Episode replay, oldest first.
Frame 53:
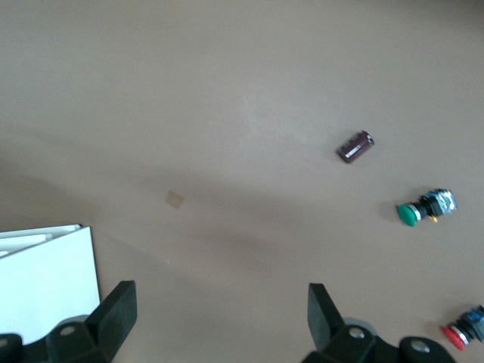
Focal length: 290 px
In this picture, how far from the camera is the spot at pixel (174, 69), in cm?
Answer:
49.5
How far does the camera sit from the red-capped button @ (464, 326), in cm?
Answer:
48.9
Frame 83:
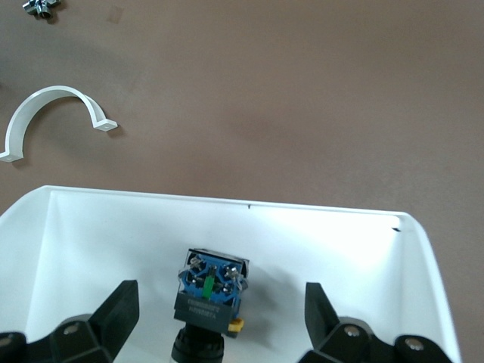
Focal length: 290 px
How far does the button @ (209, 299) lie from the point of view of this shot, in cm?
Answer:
17.8
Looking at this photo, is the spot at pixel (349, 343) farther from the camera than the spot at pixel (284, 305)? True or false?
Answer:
false
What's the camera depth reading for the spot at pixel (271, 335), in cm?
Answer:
19.2
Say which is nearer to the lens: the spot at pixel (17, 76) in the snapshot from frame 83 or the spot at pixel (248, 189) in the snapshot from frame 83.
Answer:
spot at pixel (248, 189) in the snapshot from frame 83
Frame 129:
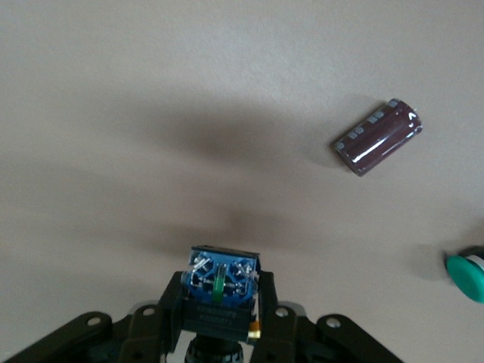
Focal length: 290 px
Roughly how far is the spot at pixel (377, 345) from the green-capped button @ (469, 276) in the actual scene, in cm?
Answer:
18.3
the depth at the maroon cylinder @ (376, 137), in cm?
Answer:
19.3
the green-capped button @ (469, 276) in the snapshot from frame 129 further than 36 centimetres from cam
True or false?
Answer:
false
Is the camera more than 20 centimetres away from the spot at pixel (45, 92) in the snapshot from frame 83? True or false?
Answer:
true
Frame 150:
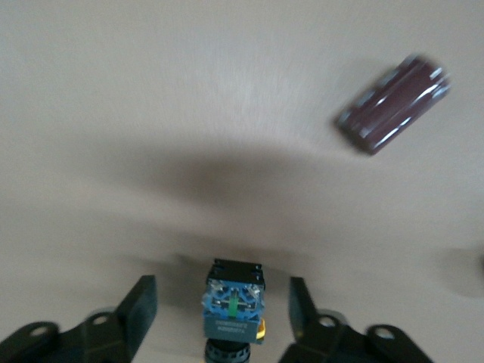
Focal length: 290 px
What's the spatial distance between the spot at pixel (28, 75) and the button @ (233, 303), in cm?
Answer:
18.4
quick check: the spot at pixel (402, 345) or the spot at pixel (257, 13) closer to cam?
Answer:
spot at pixel (402, 345)
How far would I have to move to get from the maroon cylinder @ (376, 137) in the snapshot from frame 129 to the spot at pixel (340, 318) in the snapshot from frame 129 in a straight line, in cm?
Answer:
12.8
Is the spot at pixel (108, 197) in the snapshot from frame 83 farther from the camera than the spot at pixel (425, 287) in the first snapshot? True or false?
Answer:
false
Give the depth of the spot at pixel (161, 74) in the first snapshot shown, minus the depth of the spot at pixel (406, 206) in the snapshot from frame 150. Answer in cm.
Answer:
31.1
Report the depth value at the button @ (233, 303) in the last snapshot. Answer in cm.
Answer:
16.8
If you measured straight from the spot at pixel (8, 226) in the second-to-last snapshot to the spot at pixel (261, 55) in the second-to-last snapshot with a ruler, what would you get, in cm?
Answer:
24.6
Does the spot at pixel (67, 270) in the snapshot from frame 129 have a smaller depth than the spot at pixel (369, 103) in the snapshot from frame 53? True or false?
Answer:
true
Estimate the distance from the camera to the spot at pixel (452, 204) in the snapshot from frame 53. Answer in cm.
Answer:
46.0
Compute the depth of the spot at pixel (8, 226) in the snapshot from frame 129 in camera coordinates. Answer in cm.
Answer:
24.1
